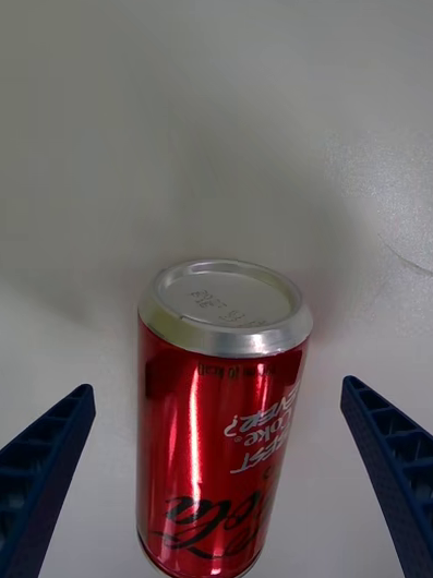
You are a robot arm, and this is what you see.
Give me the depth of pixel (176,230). 146 millimetres
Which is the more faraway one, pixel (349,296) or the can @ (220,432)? Pixel (349,296)
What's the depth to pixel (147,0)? 116 millimetres
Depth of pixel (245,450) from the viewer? 121 millimetres
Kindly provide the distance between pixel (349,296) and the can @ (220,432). 66 millimetres
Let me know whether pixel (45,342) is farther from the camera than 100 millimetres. Yep
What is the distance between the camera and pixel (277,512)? 201 millimetres
